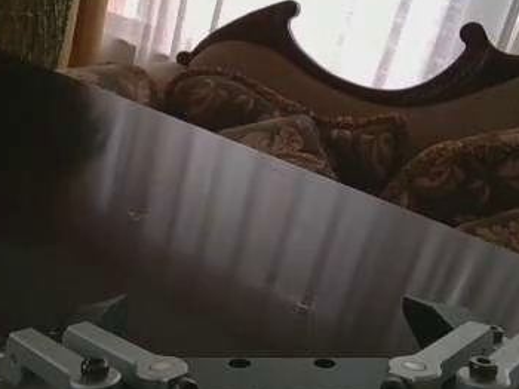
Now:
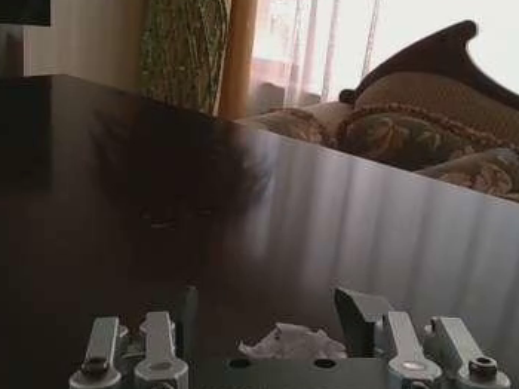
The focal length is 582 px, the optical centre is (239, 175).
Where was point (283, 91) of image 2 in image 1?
[135, 49]
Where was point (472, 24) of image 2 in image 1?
[294, 4]
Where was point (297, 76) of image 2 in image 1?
[149, 36]
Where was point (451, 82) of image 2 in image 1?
[273, 54]
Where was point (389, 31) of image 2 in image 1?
[234, 2]
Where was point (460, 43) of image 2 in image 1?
[283, 20]
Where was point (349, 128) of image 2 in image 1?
[177, 86]
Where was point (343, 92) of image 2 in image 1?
[180, 54]
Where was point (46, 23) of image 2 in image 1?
out of view
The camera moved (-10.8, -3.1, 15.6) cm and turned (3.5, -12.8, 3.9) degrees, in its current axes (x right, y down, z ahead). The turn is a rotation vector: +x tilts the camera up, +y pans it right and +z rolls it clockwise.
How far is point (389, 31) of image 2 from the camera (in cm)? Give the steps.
Same point in image 1: (234, 2)
Lens distortion: small
With the camera's turn undone = (234, 2) rotated by (-3.5, 12.8, -3.9) degrees = (354, 33)
Parallax in x = 354 - 389 = -35 px
Pixels from centre = 354 - 239 = 115 px
Depth = (focal length * move right - pixels from centre * move ahead) / parallax = (582 * (-10.8) - 115 * 15.6) / (-35) = (-6285.6 - 1794) / (-35) = -8079.6 / (-35) = 230.8 cm
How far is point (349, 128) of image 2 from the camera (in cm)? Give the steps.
Same point in image 1: (177, 86)
Lens distortion: small
With the camera's turn undone = (177, 86) rotated by (-3.5, 12.8, -3.9) degrees = (303, 122)
Parallax in x = 303 - 349 = -46 px
Pixels from centre = 303 - 239 = 64 px
Depth = (focal length * move right - pixels from centre * move ahead) / parallax = (582 * (-10.8) - 64 * 15.6) / (-46) = (-6285.6 - 998.4) / (-46) = -7284 / (-46) = 158.3 cm
